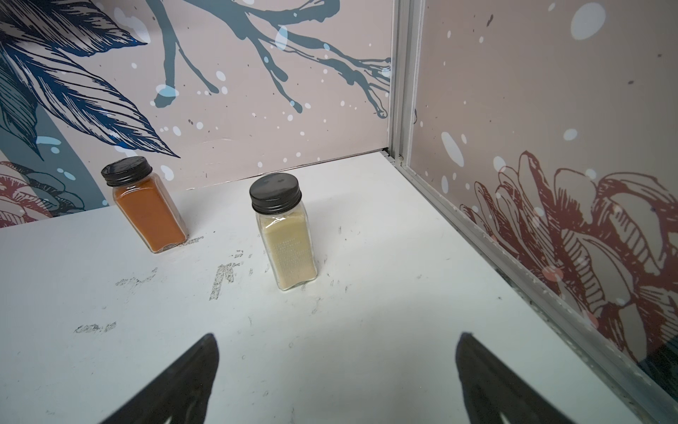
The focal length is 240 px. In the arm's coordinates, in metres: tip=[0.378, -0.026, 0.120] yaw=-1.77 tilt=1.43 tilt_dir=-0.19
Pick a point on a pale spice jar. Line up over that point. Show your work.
Pale spice jar: pixel (279, 208)
Where the gripper would land: below the picture
Error right in the picture ≈ -0.050 m
Error up in the picture ≈ 0.111 m
Picture right, in the arm's axes = (cos(yaw), sin(yaw)) = (cos(-1.77), sin(-1.77)) = (-0.198, -0.980)
Picture up, in the arm's axes = (-sin(yaw), cos(yaw)) = (0.980, -0.198)
Move = error right * picture right + error up * picture up = -0.050 * (-0.198, -0.980) + 0.111 * (0.980, -0.198) = (0.119, 0.027) m
Target = tip + move = (0.378, -0.026) + (0.119, 0.027) = (0.497, 0.001) m
Distance to move = sqrt(0.119^2 + 0.027^2) = 0.122 m
Lined up before the move (within 0.02 m)? 0.122 >= 0.02, so no
